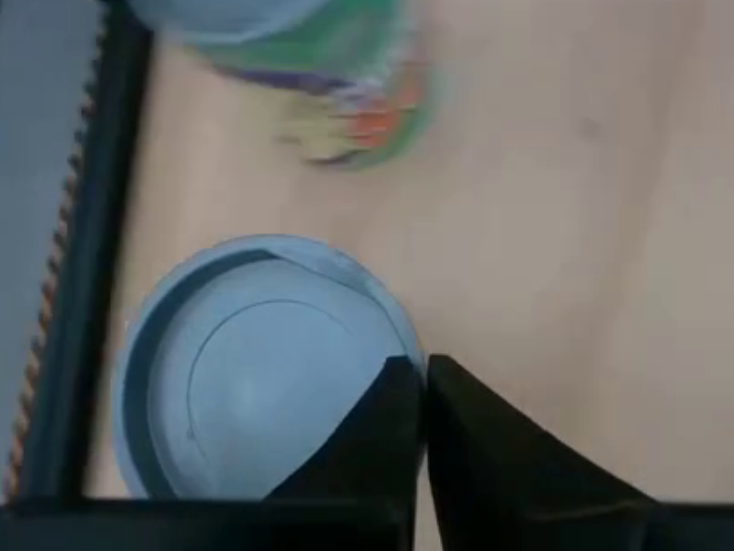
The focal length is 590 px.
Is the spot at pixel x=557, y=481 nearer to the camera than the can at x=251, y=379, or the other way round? It looks like the spot at pixel x=557, y=481 is nearer.
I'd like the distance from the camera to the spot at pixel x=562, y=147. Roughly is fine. Maybe 19 cm.
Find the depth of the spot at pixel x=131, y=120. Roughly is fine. Roughly 29 cm from the viewpoint.
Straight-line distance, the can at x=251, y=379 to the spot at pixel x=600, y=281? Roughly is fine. That's roughly 12 cm.
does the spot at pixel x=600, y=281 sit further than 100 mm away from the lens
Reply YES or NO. YES
